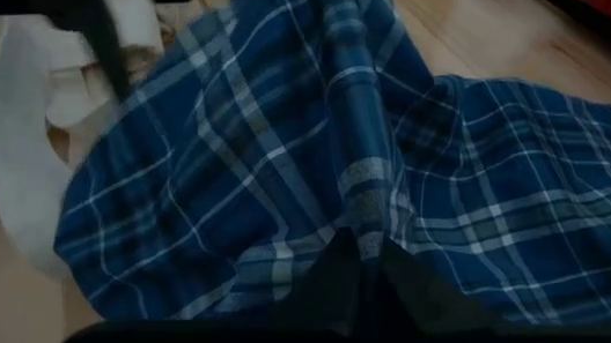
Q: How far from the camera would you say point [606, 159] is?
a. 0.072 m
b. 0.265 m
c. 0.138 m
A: b.
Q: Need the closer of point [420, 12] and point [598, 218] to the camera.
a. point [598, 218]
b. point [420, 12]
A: a.
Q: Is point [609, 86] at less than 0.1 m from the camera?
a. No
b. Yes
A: a.
